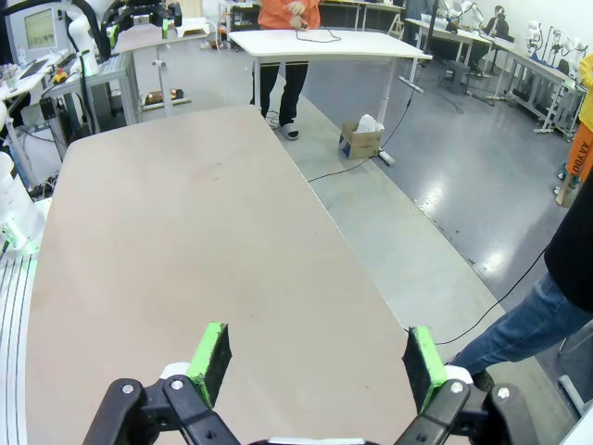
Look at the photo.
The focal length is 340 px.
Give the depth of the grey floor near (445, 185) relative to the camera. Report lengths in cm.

241.6 cm.

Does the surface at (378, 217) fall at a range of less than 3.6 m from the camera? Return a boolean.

True

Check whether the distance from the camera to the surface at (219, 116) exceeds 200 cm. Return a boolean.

False

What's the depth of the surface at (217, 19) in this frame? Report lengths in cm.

480.1 cm.

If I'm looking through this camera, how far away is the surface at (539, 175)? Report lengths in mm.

2747 mm.

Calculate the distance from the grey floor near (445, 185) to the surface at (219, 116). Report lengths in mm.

2022 mm.

